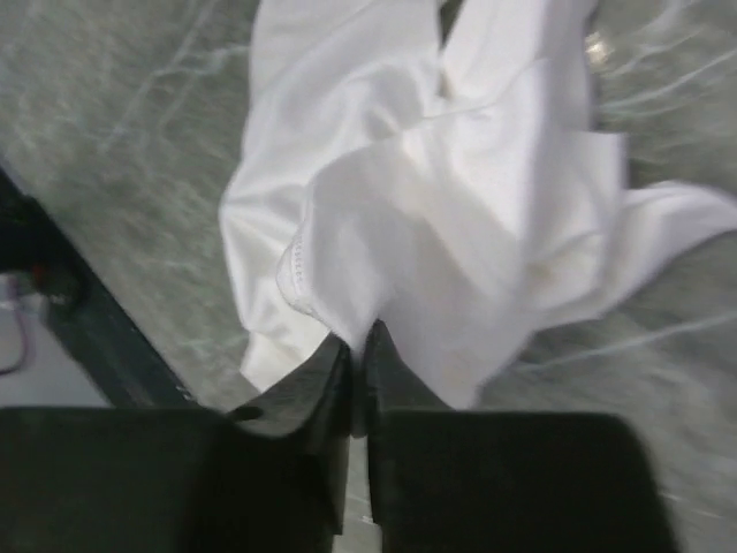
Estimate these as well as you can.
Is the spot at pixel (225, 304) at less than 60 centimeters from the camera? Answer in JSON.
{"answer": true}
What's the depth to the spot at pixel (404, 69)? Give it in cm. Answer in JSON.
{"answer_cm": 20.5}
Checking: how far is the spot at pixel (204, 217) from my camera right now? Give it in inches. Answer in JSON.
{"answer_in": 13.4}
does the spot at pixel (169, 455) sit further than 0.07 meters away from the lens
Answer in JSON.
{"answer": false}
